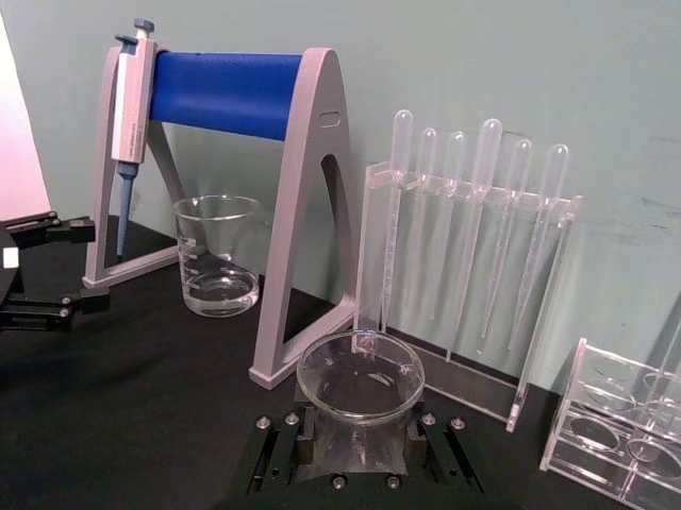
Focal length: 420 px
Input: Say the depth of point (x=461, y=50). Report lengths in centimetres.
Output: 33.6 centimeters.
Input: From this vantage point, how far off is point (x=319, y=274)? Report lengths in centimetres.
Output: 50.9 centimeters.
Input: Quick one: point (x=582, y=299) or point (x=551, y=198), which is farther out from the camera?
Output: Point (x=582, y=299).
